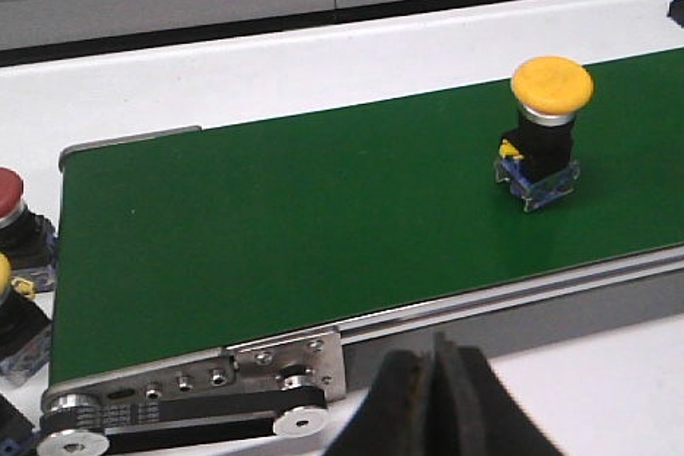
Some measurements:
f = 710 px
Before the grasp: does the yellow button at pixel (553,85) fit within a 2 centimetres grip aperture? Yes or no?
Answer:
No
